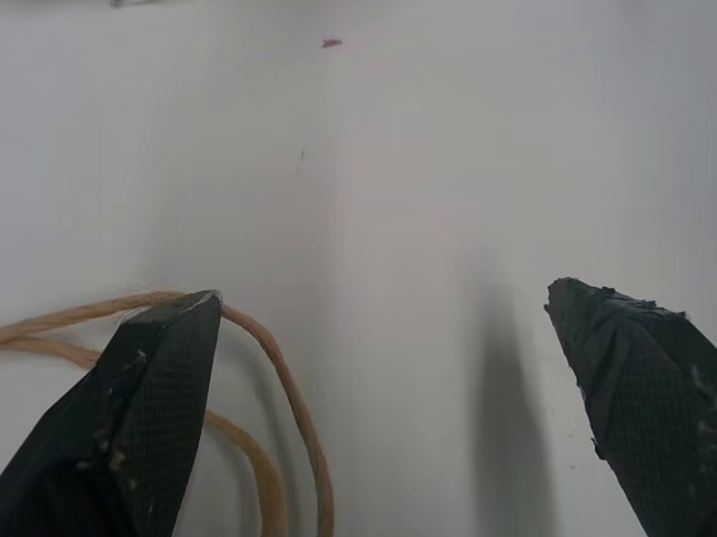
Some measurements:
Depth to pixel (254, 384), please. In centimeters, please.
12.3 cm.
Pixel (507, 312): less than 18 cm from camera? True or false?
True.
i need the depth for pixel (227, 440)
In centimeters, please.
11.5 cm.
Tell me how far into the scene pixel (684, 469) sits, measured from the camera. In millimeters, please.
66 mm.
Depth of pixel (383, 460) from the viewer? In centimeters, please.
11.9 cm.
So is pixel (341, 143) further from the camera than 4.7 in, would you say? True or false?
True.
